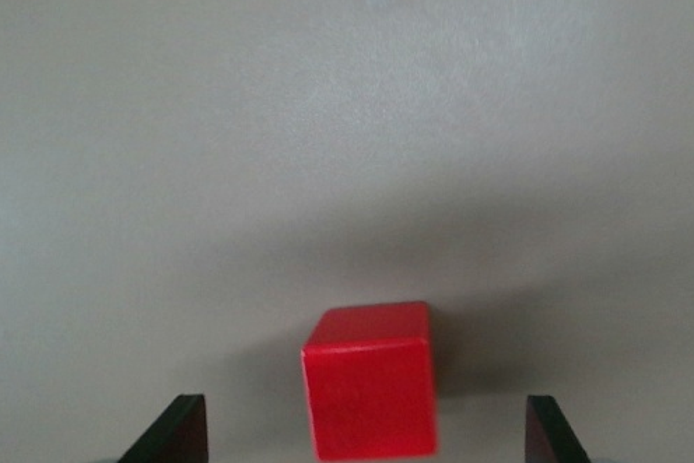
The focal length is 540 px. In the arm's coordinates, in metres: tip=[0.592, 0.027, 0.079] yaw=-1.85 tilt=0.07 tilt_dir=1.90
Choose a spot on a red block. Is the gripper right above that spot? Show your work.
Red block: at (367, 354)
Spot straight below the gripper: (381, 353)
Error right in the image ≈ -0.005 m
Error up in the image ≈ 0.000 m
Image right, in the arm's axes = (cos(yaw), sin(yaw)) = (cos(-1.85), sin(-1.85)) = (-0.276, -0.961)
Image up, in the arm's axes = (-sin(yaw), cos(yaw)) = (0.961, -0.276)
Move = error right * image right + error up * image up = -0.005 * (-0.276, -0.961) + 0.000 * (0.961, -0.276) = (0.001, 0.005) m
Target = tip + move = (0.592, 0.027) + (0.001, 0.005) = (0.593, 0.032) m
Distance to move = sqrt(0.001^2 + 0.005^2) = 0.005 m
Lined up (within 0.02 m)? 0.005 < 0.02, so yes
